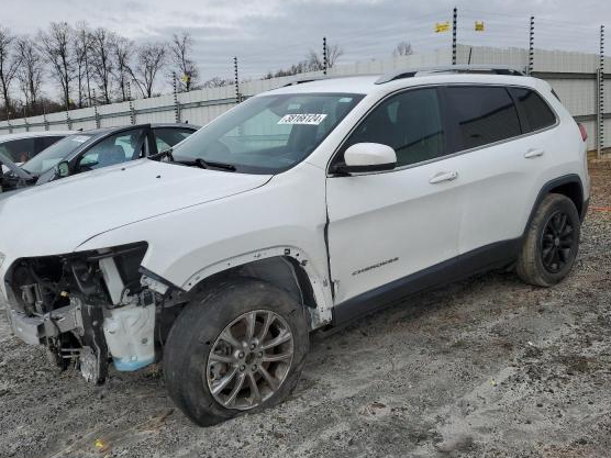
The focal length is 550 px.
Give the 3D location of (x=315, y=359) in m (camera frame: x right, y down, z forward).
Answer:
(0.07, 0.87, 3.65)

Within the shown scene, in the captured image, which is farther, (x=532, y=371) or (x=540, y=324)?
(x=540, y=324)

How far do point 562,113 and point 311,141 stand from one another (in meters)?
2.67

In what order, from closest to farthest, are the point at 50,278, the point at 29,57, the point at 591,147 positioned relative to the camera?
the point at 50,278 < the point at 591,147 < the point at 29,57

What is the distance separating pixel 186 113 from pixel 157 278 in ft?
51.6

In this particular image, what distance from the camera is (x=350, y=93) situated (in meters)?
3.51

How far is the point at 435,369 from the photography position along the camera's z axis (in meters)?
3.45

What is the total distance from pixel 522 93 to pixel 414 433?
117 inches

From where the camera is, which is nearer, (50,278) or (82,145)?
(50,278)

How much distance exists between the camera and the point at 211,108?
16099 mm

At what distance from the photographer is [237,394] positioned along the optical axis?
2944 millimetres

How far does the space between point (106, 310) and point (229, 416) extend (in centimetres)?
85

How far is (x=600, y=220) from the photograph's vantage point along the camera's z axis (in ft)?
23.9

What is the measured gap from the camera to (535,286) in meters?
4.75

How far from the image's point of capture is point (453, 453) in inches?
104

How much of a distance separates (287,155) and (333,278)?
0.76 meters

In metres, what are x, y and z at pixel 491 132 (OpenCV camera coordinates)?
(1.38, -0.72, 4.07)

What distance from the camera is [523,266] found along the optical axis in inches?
180

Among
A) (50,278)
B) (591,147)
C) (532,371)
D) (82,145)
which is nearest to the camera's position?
(50,278)

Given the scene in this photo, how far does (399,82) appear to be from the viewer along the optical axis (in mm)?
3600

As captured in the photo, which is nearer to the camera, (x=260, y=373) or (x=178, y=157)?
(x=260, y=373)

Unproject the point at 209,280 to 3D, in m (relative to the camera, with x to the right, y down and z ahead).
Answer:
(-0.50, 0.27, 2.83)

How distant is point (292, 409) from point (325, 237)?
97 cm
